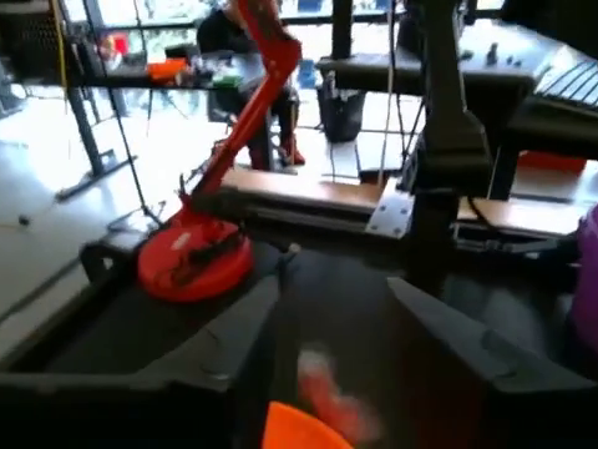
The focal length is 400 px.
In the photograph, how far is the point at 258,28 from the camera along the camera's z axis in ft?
1.461

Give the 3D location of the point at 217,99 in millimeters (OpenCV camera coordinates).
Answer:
(-563, -860, 2756)

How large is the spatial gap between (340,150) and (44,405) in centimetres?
301.4

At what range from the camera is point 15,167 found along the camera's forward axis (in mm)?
3108

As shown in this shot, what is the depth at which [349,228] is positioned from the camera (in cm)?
56.4

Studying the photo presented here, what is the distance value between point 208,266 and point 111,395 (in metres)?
0.460

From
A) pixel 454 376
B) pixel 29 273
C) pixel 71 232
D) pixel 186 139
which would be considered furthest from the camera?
pixel 186 139

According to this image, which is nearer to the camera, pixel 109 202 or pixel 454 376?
pixel 454 376

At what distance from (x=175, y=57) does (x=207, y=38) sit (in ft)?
1.291

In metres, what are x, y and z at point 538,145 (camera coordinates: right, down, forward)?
(0.437, -0.144, 0.753)

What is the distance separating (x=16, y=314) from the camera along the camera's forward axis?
5.545 ft

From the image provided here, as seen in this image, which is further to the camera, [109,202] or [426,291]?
[109,202]

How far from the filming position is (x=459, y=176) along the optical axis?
0.460 meters

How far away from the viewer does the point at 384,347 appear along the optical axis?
0.408m

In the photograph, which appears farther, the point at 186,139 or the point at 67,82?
the point at 186,139

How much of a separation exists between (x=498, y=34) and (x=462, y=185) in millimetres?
761

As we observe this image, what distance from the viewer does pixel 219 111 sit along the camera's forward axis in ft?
9.654

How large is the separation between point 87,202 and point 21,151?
1.431 meters

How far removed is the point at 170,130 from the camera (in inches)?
139.03

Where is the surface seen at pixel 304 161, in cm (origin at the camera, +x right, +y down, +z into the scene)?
(3.6, -44.1, 285.1)

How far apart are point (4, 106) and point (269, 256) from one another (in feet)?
16.000

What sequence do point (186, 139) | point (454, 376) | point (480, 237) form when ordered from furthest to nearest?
point (186, 139) > point (480, 237) > point (454, 376)

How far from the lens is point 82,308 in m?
0.455
